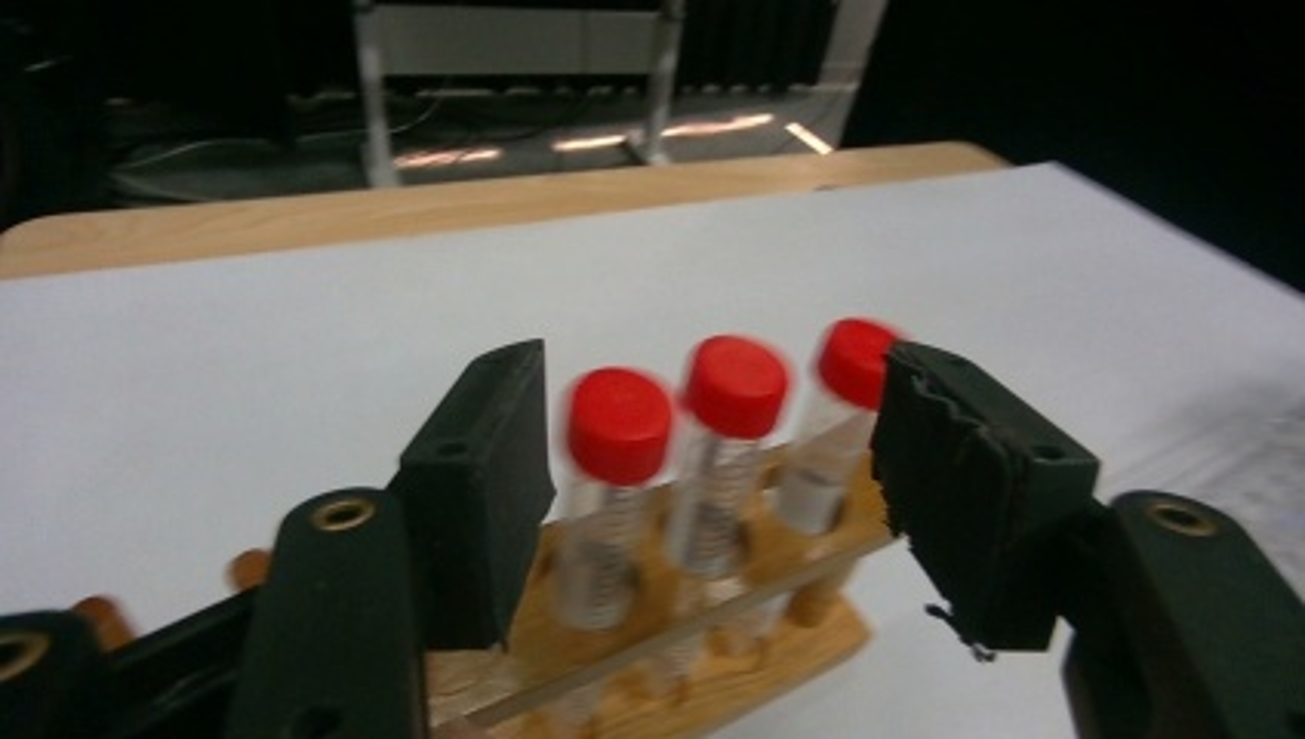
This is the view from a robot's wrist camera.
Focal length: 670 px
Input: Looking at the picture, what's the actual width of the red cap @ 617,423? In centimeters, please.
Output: 1.7
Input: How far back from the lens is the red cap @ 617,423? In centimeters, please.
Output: 11.4
